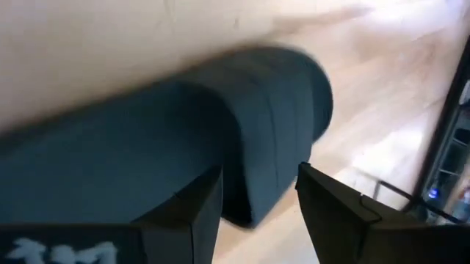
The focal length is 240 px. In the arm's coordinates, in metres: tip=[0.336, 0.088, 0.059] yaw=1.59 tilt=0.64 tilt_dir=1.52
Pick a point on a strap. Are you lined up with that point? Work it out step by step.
Strap: at (272, 125)
Going straight down, the gripper lands at: (234, 157)
Error right in the image ≈ 0.026 m
Error up in the image ≈ 0.011 m
Image right, in the arm's axes = (cos(yaw), sin(yaw)) = (cos(1.59), sin(1.59)) = (-0.019, 1.000)
Image up, in the arm's axes = (-sin(yaw), cos(yaw)) = (-1.000, -0.019)
Move = error right × image right + error up × image up = 0.026 × (-0.019, 1.000) + 0.011 × (-1.000, -0.019) = (-0.011, 0.026) m
Target = tip + move = (0.336, 0.088) + (-0.011, 0.026) = (0.325, 0.114) m
Length of the move = √((-0.011)² + 0.026²) = 0.028 m
Lined up (within 0.02 m)? 0.028 ≥ 0.02, so no
